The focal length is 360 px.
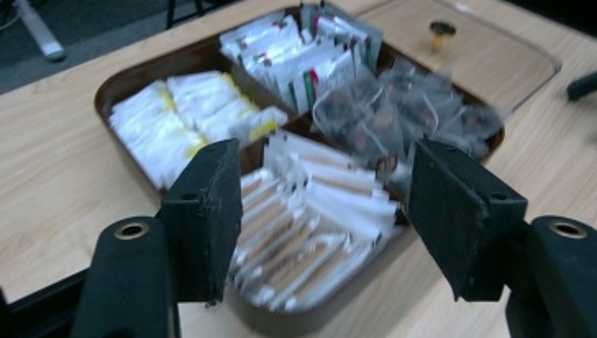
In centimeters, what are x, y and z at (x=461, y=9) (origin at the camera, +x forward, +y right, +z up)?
(52.9, 24.2, 23.8)

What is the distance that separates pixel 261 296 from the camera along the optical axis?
0.20 metres

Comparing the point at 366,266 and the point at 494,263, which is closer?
the point at 494,263

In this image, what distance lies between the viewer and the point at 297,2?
1.697ft

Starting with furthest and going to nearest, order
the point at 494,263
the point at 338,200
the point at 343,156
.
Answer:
the point at 343,156 > the point at 338,200 > the point at 494,263

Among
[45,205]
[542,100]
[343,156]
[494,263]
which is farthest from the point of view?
[542,100]

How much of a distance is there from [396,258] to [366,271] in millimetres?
56

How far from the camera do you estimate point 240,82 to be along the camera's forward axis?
342 millimetres

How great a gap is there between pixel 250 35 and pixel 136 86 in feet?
0.39

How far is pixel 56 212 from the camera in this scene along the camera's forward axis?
28.5cm

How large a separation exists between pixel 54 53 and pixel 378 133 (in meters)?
1.64

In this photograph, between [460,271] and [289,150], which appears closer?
[460,271]

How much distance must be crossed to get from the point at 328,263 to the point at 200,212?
0.15m

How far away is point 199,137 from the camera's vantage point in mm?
306

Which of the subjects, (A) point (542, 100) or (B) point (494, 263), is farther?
(A) point (542, 100)

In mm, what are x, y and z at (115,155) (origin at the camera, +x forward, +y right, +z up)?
(326, -167, 13)

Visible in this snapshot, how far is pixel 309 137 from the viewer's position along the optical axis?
28.7 centimetres

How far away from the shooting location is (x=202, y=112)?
313mm

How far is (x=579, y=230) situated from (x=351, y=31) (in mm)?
302

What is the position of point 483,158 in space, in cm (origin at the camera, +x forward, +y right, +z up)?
(26.3, 13.8, 0.8)

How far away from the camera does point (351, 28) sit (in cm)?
34.1

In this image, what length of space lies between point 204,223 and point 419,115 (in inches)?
9.47

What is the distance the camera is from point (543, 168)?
341mm
